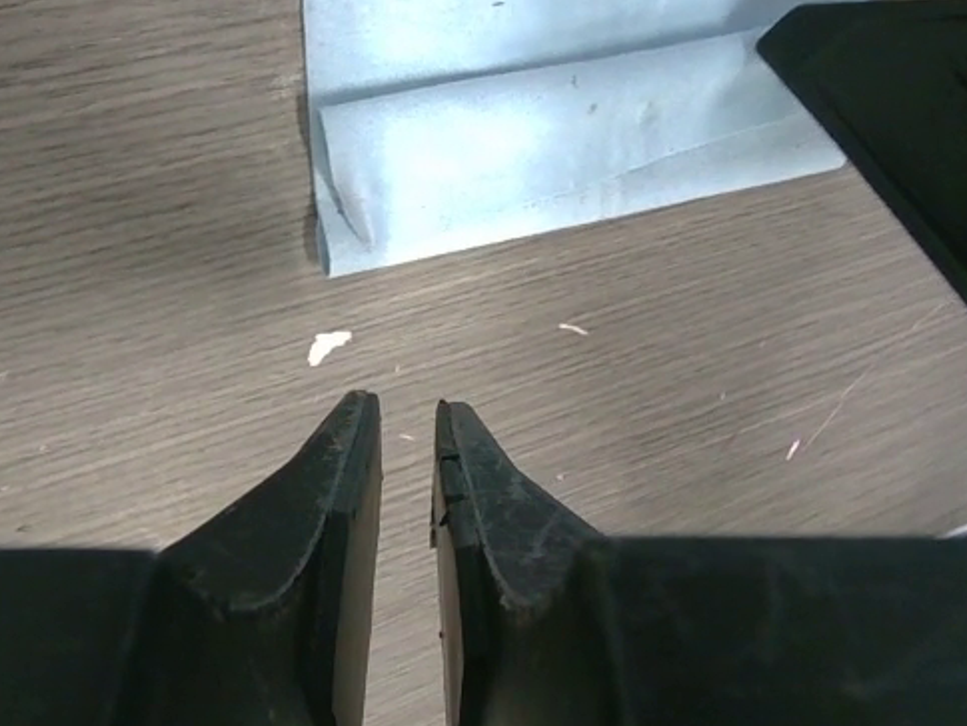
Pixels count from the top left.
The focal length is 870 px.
How far must I push the gripper forward so the fingertips line up with the white scratch seen at (326,343)? No need to be exact. -> approx. 3 cm
The white scratch seen at (326,343) on the left side of the tool? Return a boolean. -> true
